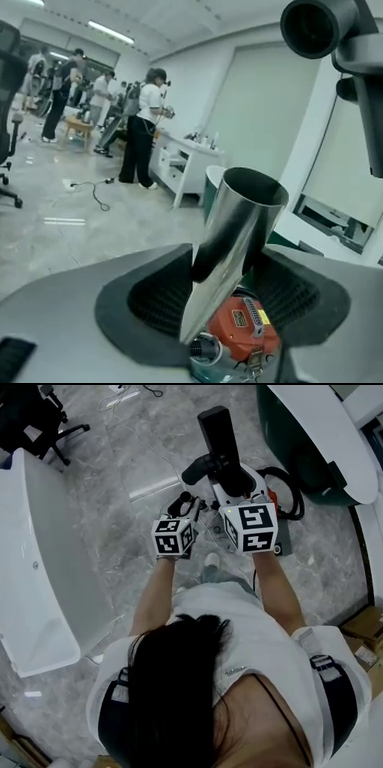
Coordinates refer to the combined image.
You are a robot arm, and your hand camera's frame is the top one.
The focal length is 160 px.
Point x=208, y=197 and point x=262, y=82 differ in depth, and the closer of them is point x=208, y=197.
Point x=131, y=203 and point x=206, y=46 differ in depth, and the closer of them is point x=131, y=203.
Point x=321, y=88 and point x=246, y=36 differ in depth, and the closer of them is point x=321, y=88.
